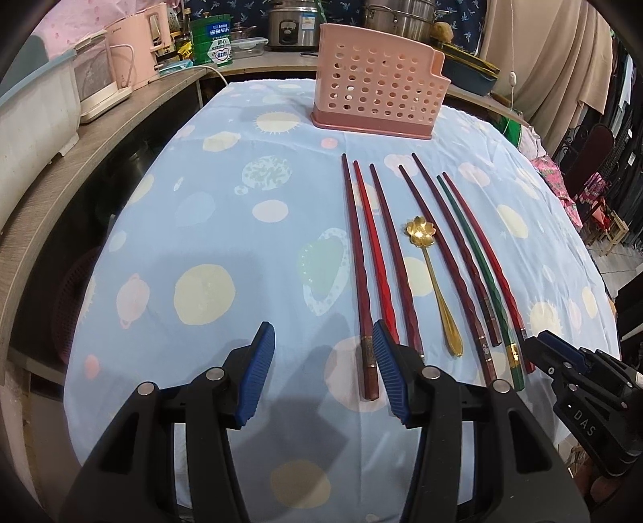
camera distance pixel (x=378, y=136) minus pixel (x=415, y=404) ... 233mm.
pixel (x=235, y=256) compared to pixel (x=349, y=134), nearer ... Pixel (x=235, y=256).
distant one of pixel (x=366, y=262), pixel (x=373, y=98) ... Pixel (x=373, y=98).
